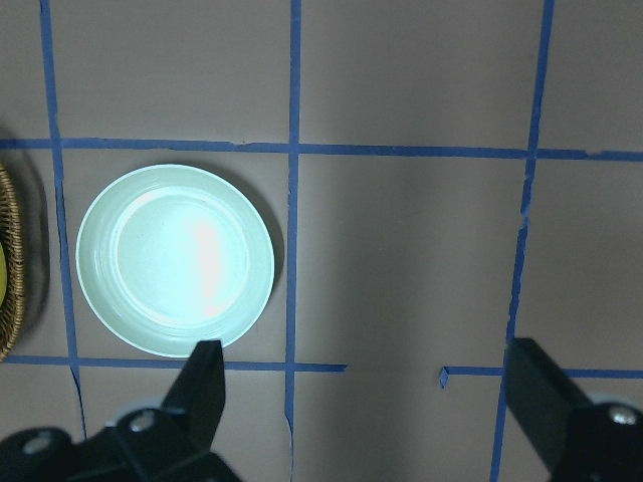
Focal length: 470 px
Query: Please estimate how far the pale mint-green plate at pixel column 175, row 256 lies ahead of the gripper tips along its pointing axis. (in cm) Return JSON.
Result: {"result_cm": 32.3}
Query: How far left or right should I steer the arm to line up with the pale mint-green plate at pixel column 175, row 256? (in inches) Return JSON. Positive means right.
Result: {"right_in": -7.1}
